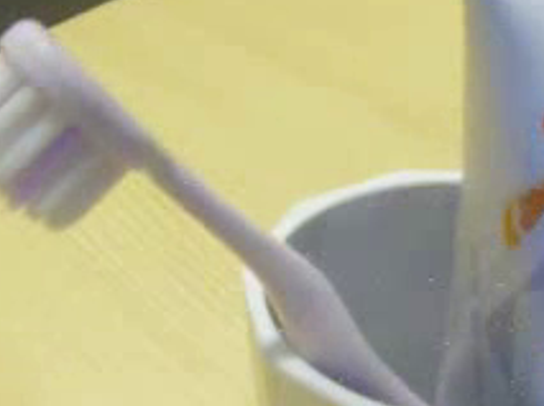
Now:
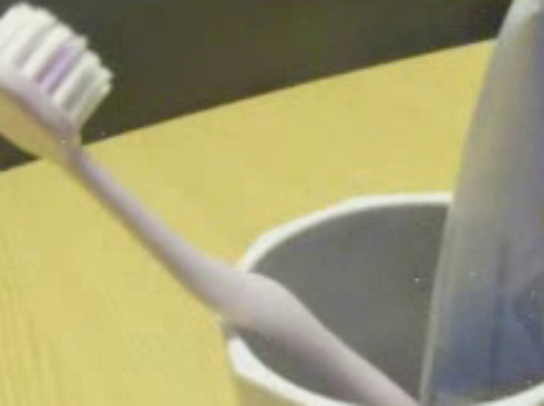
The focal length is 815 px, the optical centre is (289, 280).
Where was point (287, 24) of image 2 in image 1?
out of view
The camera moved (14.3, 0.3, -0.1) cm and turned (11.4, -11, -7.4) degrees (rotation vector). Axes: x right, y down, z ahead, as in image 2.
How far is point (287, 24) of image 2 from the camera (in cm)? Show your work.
Same point in image 1: out of view, so can't triangulate
Depth by eye ≈ 68.5 cm
